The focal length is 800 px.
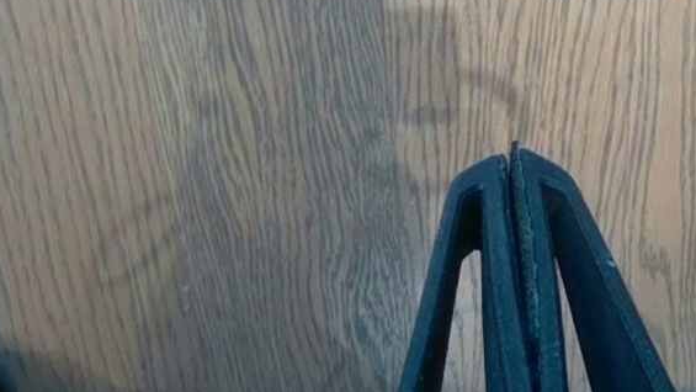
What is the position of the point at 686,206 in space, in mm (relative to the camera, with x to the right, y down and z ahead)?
(186, 5, 420)

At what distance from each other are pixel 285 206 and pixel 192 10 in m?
0.115

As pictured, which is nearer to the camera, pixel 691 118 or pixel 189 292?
pixel 691 118

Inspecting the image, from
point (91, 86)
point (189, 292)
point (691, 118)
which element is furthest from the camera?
point (189, 292)

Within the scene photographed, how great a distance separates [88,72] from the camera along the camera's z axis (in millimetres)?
434

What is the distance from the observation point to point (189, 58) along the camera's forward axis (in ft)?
1.392

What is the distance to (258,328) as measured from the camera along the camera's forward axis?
19.20 inches

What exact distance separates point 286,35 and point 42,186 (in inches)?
6.57

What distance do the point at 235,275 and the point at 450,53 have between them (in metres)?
0.181

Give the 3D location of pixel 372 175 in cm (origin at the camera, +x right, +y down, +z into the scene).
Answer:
(1.3, -1.2, 43.9)

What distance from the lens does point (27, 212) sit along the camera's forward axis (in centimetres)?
47.3

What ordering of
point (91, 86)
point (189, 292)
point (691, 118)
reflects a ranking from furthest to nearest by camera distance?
point (189, 292) > point (91, 86) > point (691, 118)

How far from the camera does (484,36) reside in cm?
40.2

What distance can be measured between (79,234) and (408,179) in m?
0.193

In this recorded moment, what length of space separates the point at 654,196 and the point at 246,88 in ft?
0.748

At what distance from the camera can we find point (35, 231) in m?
0.478

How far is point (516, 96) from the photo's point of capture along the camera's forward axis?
0.411 metres

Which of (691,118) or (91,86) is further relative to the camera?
(91,86)

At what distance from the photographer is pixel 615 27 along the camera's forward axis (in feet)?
1.281

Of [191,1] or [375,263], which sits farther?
[375,263]

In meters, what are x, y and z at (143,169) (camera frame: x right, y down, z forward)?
(-0.112, -0.015, 0.453)

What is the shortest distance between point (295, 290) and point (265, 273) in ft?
0.066

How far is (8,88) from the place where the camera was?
44.3 centimetres
